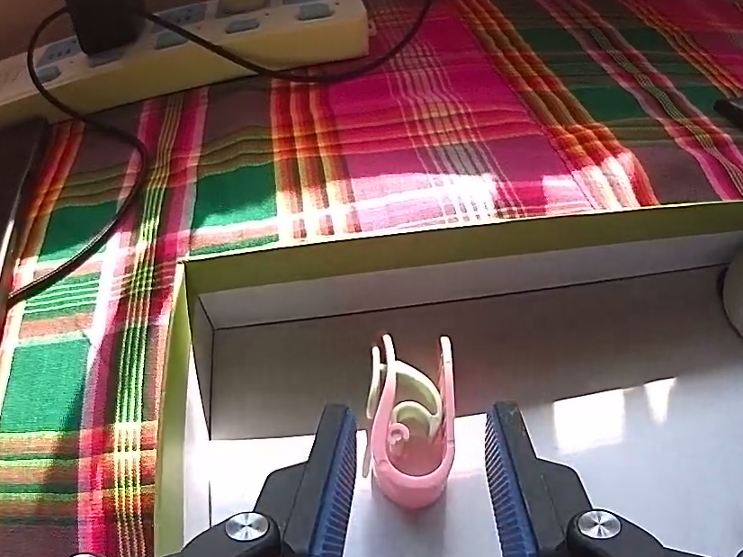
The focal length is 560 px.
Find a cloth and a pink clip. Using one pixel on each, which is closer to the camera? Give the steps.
Cloth: pixel (531, 99), depth ≈ 27.5 cm
Pink clip: pixel (410, 464), depth ≈ 13.6 cm
Depths: 13.6 < 27.5
Closer: pink clip
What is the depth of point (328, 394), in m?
0.162
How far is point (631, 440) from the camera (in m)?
0.154
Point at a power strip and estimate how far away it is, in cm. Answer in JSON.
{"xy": [316, 22], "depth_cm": 27.9}
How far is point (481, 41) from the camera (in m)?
0.318
